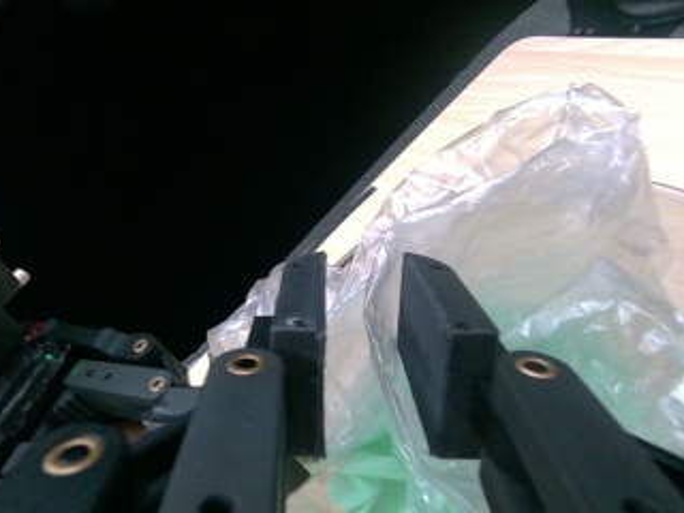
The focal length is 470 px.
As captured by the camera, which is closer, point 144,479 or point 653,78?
point 144,479

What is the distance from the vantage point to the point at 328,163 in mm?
1070

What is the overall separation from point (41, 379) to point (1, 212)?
0.784 m

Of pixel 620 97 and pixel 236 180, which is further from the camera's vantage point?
pixel 236 180

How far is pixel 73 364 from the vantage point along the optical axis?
0.165 meters

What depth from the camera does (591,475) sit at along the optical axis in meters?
0.052

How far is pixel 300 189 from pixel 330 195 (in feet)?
0.255

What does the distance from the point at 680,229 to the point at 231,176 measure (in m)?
0.821

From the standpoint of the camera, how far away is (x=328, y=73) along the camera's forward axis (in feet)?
3.319

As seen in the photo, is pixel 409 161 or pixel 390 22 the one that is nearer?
pixel 409 161

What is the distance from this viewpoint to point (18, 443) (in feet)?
0.481

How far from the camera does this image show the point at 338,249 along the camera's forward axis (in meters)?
0.435

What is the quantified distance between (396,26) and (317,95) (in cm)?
25.3

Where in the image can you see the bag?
(526, 225)

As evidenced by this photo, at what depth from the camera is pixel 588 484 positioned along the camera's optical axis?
0.167 feet

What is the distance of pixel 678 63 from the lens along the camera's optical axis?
14.67 inches

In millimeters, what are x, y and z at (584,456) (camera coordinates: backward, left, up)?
(-55, -28, -23)

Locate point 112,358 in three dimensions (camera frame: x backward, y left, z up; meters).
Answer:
(-0.165, 0.084, -0.037)
